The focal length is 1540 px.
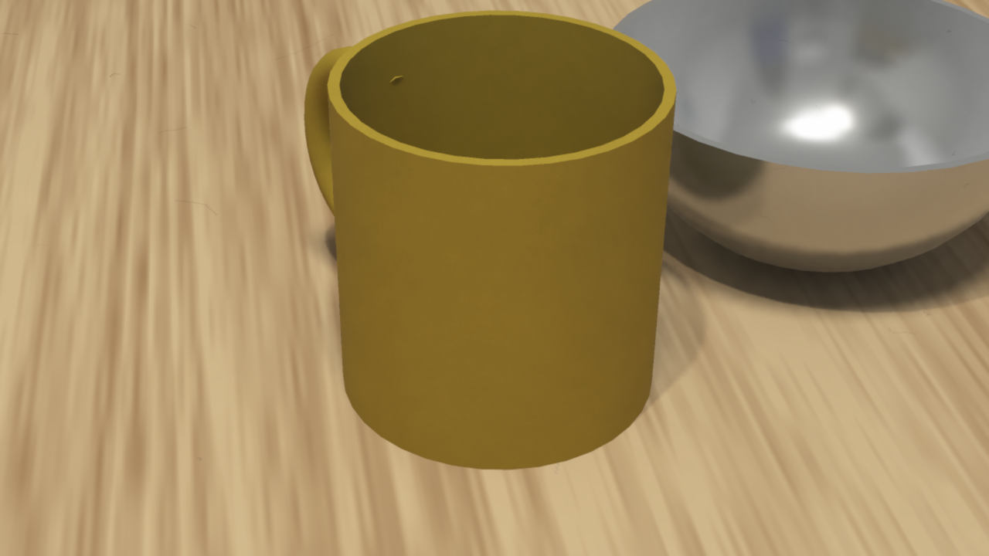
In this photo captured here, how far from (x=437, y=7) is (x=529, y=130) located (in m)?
0.225

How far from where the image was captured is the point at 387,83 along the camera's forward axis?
1.373 ft

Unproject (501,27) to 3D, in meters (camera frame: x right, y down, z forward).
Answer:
(0.002, -0.069, 0.425)

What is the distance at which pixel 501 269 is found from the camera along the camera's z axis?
368 mm

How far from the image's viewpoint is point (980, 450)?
16.17 inches

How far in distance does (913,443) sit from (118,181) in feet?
0.909

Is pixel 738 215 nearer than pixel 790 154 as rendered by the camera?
Yes

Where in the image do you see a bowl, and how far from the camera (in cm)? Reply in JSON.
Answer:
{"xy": [824, 114], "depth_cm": 53.9}

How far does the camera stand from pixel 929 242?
1.479 feet

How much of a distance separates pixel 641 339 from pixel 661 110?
0.064 metres

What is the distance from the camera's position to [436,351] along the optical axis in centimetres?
38.5

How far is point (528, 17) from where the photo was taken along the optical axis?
0.422 m

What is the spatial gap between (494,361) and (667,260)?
12.1cm

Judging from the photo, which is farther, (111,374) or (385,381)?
(111,374)

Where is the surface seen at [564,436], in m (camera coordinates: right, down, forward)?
(0.018, 0.041, 0.400)

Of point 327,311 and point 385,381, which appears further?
point 327,311

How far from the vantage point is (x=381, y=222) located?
373 mm

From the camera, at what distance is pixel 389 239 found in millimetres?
374
